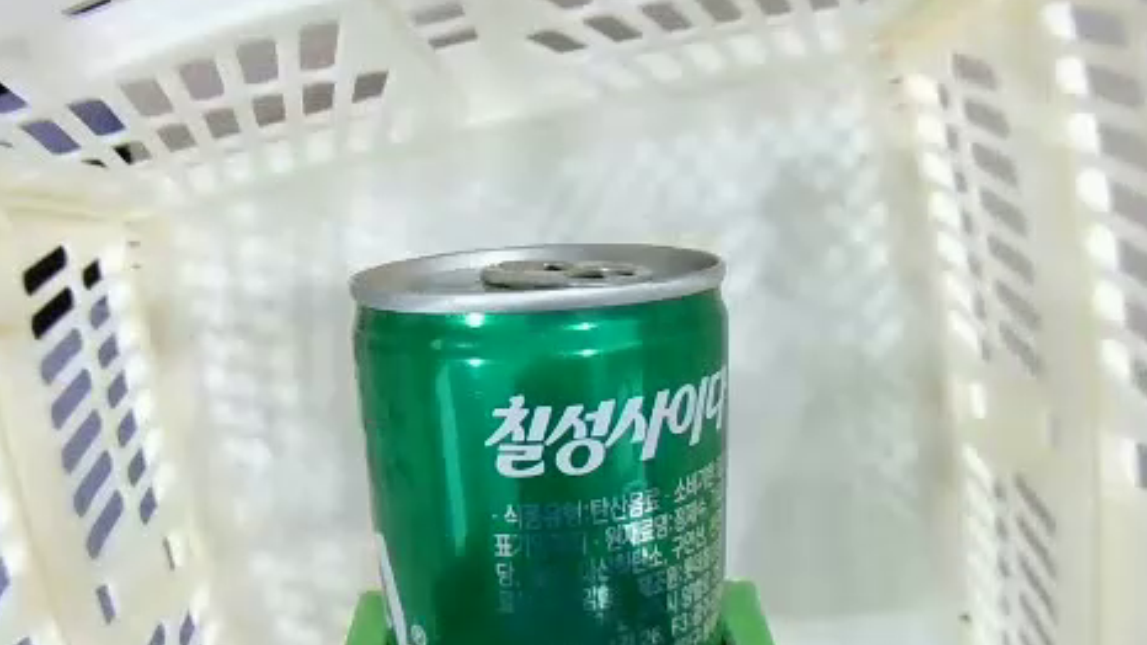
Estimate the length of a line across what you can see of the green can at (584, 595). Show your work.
True size ~ 4.6 cm
Opposite edges: (388, 602), (722, 591)
Size in pixels = sqrt((722 - 388)**2 + (602 - 591)**2) = 334 px
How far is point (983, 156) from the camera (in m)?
0.194
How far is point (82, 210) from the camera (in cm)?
21.4
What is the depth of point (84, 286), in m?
0.219
